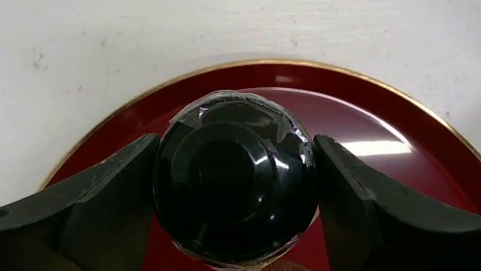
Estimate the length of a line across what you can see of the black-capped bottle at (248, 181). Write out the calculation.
Physical size ≈ 5.1 cm
Edge pixels: (153, 176), (315, 186)
Apparent size = sqrt((315 - 153)^2 + (186 - 176)^2) = 162 px
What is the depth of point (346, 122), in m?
0.247
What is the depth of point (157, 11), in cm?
26.4
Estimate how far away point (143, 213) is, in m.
0.125
